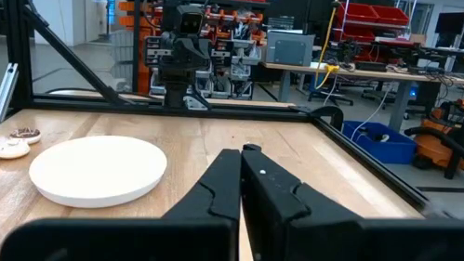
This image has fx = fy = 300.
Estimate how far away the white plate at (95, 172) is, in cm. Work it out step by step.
Real size ≈ 18.1 cm
Opposite edges: (29, 171), (164, 171)
Size in pixels = 164 − 29 = 135 px
Depth = focal length × real size / size in pixels = 300 × 18.1 / 135 = 40.2 cm
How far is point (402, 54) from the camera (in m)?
3.100
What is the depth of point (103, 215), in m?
0.365
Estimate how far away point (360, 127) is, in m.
2.588
